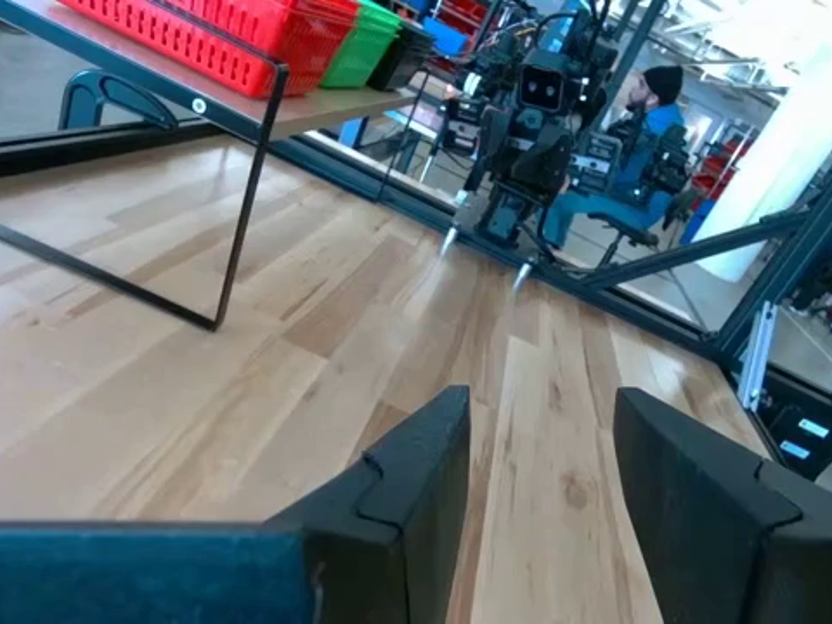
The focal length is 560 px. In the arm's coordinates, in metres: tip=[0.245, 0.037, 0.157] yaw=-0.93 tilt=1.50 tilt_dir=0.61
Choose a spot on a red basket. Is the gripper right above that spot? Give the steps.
Red basket: at (295, 28)
Where the gripper would land: below the image
Error right in the image ≈ -0.151 m
Error up in the image ≈ 0.264 m
Image right, in the arm's axes = (cos(yaw), sin(yaw)) = (cos(-0.93), sin(-0.93)) = (0.598, -0.802)
Image up, in the arm's axes = (-sin(yaw), cos(yaw)) = (0.802, 0.598)
Move = error right · image right + error up · image up = -0.151 · (0.598, -0.802) + 0.264 · (0.802, 0.598) = (0.121, 0.279) m
New position = tip + move = (0.245, 0.037) + (0.121, 0.279) = (0.366, 0.316) m
Distance to move = √(0.121² + 0.279²) = 0.304 m
Lined up (within 0.02 m)? 0.304 ≥ 0.02, so no
